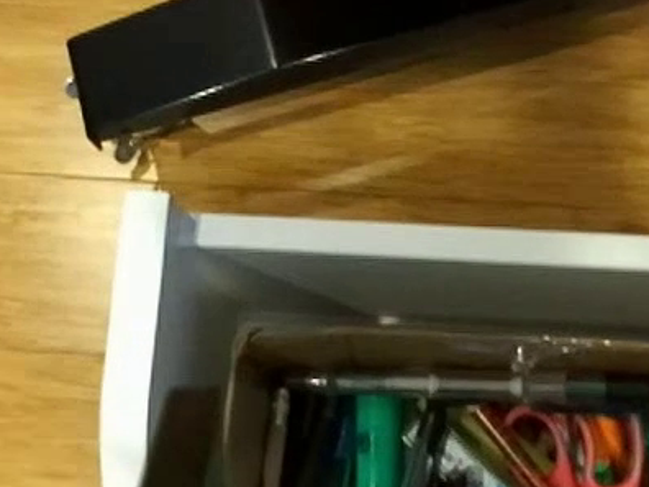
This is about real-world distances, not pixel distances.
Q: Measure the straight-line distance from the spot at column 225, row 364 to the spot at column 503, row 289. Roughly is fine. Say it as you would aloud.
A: Eleven centimetres.
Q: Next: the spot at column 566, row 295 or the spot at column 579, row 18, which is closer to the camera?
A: The spot at column 566, row 295.
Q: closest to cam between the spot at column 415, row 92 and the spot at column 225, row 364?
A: The spot at column 225, row 364.
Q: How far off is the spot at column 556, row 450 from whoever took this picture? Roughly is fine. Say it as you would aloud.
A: Forty-seven centimetres.
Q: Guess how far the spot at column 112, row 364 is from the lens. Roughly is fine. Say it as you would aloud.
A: Forty-one centimetres.
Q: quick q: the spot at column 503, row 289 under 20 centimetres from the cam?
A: No.
